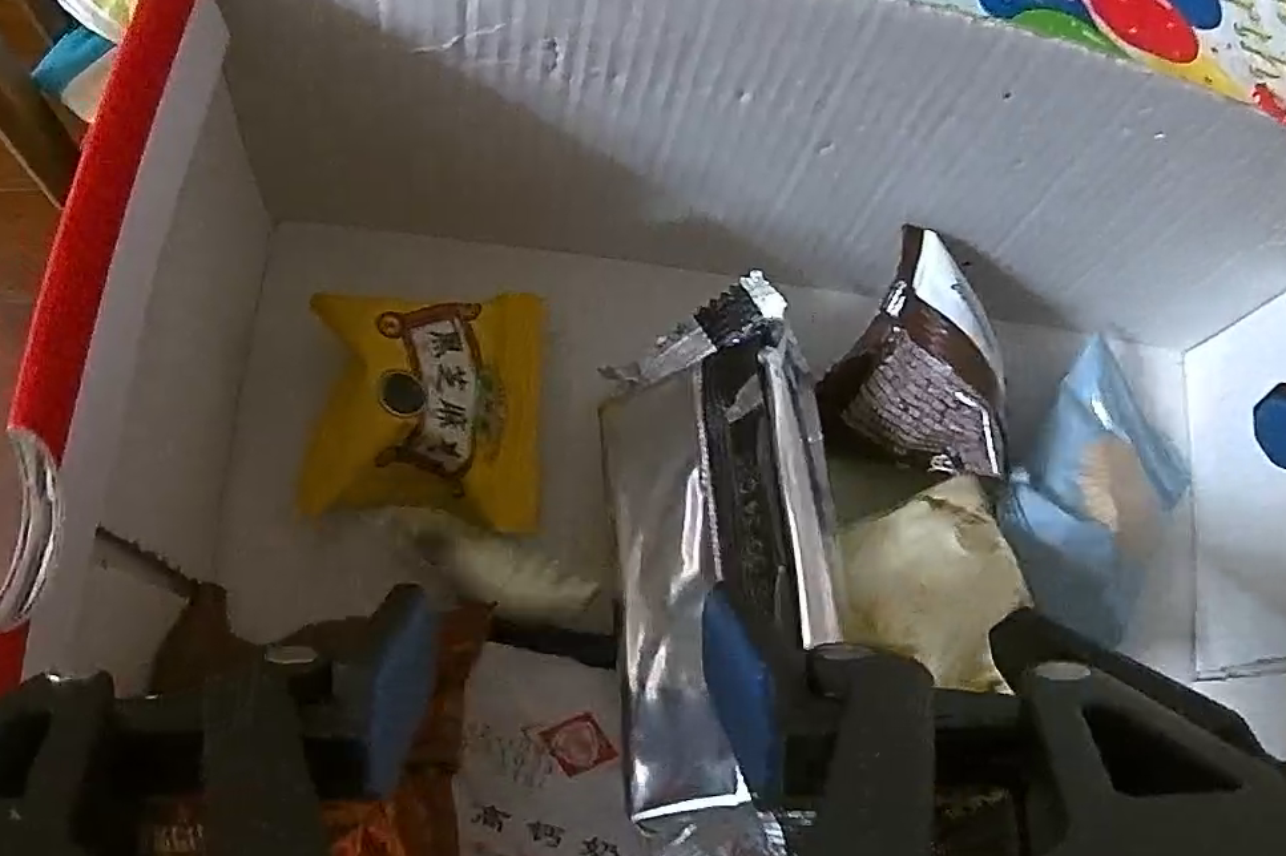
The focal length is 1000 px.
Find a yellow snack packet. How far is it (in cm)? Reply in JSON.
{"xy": [435, 404], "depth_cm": 21.5}
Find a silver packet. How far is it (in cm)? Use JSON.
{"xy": [716, 477], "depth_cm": 20.2}
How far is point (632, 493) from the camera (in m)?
0.214
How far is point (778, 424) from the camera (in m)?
0.200
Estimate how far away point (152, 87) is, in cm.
14.9
